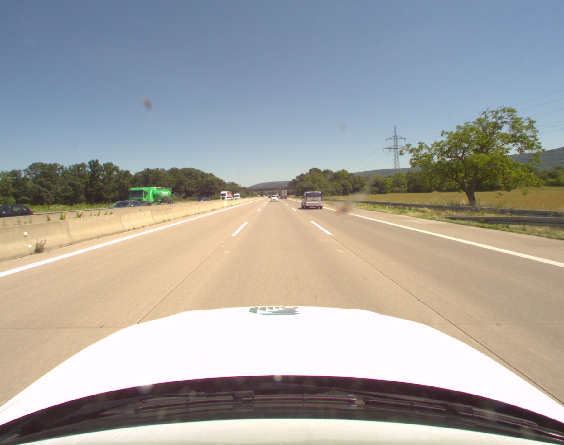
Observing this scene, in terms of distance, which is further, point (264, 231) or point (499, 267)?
point (264, 231)

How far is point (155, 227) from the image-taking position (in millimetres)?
15472

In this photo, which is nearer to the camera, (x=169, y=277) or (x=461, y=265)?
(x=169, y=277)

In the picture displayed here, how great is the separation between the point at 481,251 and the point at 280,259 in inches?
209

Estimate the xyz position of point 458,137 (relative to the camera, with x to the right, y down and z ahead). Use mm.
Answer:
(15808, -7606, 27278)

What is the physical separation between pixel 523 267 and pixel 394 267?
251cm

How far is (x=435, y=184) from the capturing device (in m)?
35.6

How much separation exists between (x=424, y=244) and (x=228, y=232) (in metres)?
7.46

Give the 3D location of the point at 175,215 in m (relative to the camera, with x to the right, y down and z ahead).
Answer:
(-7.50, -0.51, 20.94)

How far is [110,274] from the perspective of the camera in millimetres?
6050

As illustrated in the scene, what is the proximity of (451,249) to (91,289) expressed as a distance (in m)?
8.37

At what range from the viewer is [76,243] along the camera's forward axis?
33.2 feet

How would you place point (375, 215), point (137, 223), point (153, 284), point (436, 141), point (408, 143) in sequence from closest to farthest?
point (153, 284)
point (137, 223)
point (375, 215)
point (436, 141)
point (408, 143)

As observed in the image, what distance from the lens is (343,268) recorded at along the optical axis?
6.40 metres

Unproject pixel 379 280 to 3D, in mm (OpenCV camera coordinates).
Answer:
(1687, 976, 5485)

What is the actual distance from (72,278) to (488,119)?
3386 cm

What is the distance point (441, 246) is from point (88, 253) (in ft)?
32.5

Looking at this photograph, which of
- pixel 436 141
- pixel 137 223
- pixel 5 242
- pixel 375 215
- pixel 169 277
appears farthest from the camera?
pixel 436 141

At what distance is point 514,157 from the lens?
86.7ft

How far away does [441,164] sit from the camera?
3194 cm

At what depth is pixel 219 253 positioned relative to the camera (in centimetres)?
800

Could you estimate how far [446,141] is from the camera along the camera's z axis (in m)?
30.8

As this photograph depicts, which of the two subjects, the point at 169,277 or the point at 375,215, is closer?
the point at 169,277
